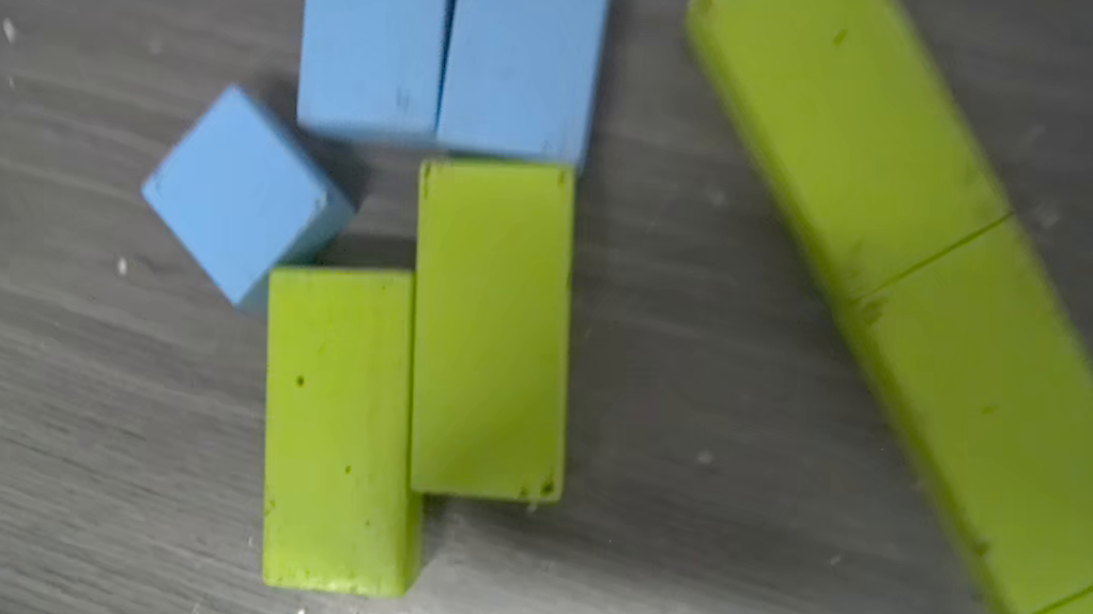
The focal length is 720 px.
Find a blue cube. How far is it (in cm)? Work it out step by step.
Location: (248, 194)
Edges: (187, 251), (302, 142)
Size in the image = √((302 − 187)² + (251 − 142)²) = 158 px
Physical size ≈ 3.1 cm
Depth = focal length × physical size / size in the image = 720 × 3.1 / 158 = 14.1 cm
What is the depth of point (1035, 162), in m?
0.13
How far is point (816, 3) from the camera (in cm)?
12.4
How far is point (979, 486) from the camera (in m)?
0.12
